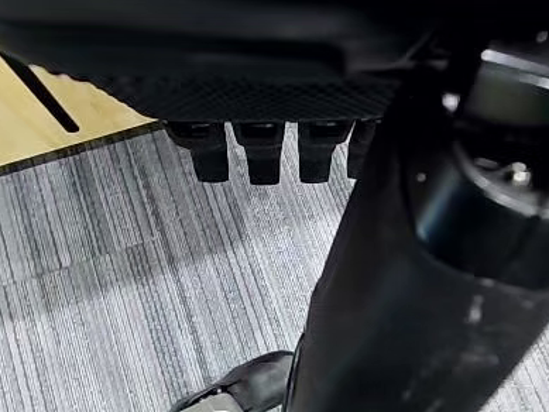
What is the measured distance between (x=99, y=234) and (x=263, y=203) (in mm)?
236

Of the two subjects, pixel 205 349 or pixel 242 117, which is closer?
pixel 242 117

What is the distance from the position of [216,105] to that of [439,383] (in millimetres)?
60

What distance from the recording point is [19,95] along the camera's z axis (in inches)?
18.25

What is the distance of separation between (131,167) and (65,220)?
120mm

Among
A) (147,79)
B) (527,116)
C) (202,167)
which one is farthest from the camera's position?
(202,167)

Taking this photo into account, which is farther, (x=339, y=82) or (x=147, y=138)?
(x=147, y=138)

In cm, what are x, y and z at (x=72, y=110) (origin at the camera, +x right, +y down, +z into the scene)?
(-23.0, -10.7, 51.3)

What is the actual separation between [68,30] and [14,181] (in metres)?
0.680

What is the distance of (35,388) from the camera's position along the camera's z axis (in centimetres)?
55.2

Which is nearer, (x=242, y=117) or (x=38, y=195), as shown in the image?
(x=242, y=117)

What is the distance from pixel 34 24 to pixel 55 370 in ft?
2.028

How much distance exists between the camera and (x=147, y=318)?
581 millimetres

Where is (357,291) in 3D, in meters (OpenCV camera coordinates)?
(0.012, 0.012, 0.059)

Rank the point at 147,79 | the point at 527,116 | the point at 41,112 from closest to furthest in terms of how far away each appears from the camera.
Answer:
the point at 527,116 → the point at 147,79 → the point at 41,112

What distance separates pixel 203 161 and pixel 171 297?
480 mm

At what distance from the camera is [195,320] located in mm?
581

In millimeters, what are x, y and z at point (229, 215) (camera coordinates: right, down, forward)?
(-65, 14, 628)

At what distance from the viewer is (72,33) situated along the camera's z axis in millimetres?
54

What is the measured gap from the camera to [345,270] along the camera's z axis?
63 mm

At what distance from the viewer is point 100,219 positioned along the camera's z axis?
62.3 cm

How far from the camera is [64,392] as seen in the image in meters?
0.551

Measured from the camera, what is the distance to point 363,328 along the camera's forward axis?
0.196 feet
